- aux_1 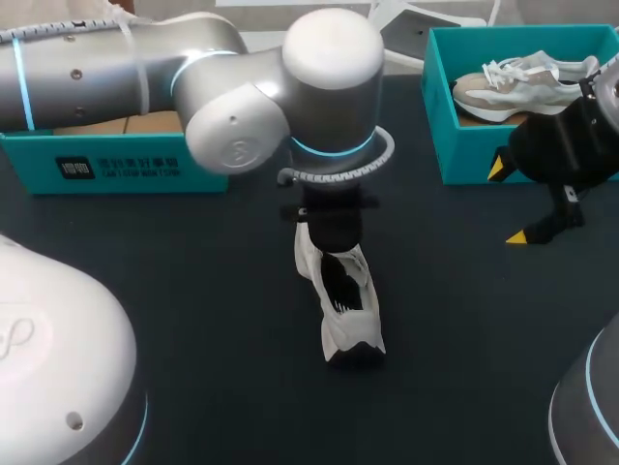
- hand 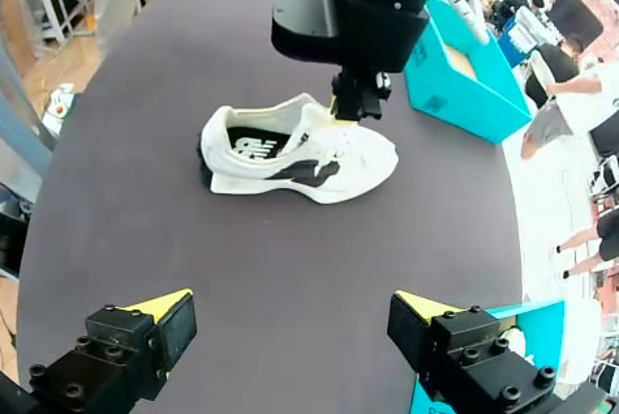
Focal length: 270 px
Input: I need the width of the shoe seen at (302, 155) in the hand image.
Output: 0.129 meters.
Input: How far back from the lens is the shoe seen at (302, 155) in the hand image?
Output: 0.319 meters.
